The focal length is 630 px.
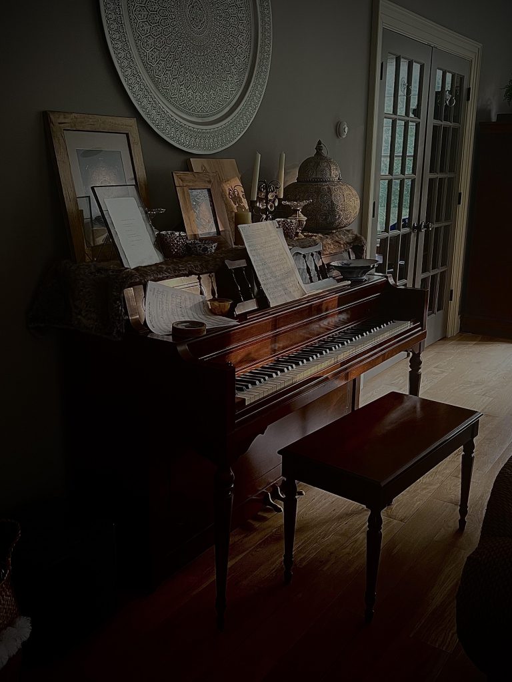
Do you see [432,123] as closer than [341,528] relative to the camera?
No

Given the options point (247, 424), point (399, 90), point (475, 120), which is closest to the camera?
point (247, 424)

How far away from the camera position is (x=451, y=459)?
3.04 metres

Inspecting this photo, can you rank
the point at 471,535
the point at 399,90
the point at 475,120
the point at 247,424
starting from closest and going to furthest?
the point at 247,424
the point at 471,535
the point at 399,90
the point at 475,120

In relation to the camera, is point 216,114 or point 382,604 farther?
point 216,114

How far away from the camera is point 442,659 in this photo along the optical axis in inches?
69.9

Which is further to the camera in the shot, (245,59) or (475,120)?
(475,120)

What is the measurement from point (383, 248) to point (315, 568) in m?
2.48

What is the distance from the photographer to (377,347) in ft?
8.15

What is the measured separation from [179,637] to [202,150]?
70.8 inches

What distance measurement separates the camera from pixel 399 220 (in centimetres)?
425

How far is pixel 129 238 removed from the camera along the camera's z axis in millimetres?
2033

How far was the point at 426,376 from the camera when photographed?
4.24m

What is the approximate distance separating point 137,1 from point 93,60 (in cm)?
28

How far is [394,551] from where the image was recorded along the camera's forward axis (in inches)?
90.0

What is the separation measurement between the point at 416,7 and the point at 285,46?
1.46m

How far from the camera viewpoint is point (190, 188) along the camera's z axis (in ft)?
7.83

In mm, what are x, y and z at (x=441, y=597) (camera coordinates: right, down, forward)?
(603, 834, 2037)

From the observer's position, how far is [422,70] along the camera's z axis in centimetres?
413

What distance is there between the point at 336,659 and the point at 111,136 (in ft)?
5.97

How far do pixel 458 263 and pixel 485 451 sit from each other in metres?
2.42

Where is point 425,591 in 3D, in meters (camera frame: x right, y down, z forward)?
(0.56, 0.83, 2.06)

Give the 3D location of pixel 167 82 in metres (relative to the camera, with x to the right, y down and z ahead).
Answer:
(-0.33, -0.97, 2.36)
